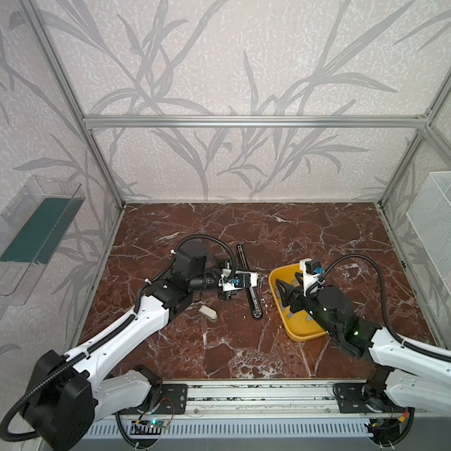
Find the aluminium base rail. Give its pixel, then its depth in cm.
(164, 398), 74.7 cm
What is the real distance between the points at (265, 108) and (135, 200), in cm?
71.0
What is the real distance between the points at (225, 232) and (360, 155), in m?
0.627
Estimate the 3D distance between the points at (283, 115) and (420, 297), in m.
0.816
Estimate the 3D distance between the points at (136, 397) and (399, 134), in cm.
117.2
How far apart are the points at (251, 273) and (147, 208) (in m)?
0.764
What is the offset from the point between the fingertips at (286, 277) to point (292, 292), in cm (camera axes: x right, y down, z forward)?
0.2, 2.2, -9.0
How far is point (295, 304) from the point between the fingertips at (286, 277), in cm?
11.0
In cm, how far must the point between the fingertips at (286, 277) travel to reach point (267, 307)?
17.6
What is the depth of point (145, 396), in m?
0.637
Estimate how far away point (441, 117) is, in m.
0.931
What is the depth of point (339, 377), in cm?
79.5
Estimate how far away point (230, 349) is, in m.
0.840
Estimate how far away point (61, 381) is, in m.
0.463
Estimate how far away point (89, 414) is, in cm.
43.3
